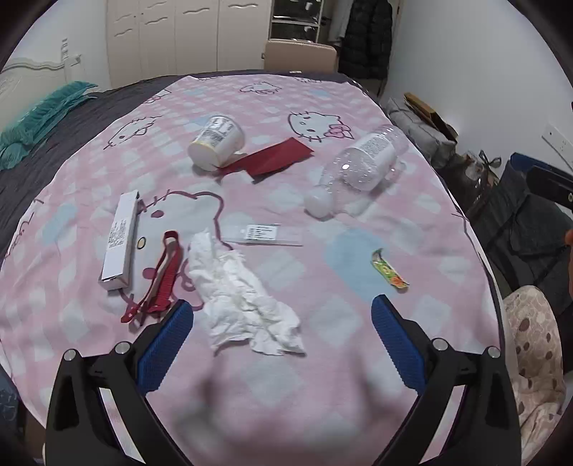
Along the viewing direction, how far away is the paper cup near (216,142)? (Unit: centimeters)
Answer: Roughly 24.9 cm
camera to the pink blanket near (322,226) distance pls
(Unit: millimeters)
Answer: Roughly 231 mm
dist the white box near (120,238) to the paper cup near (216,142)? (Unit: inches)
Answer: Roughly 6.4 in
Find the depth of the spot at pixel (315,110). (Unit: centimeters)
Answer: Roughly 46.5 cm
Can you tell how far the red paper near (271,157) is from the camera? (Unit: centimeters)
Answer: Roughly 29.5 cm
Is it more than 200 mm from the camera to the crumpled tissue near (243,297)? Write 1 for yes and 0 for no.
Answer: 0
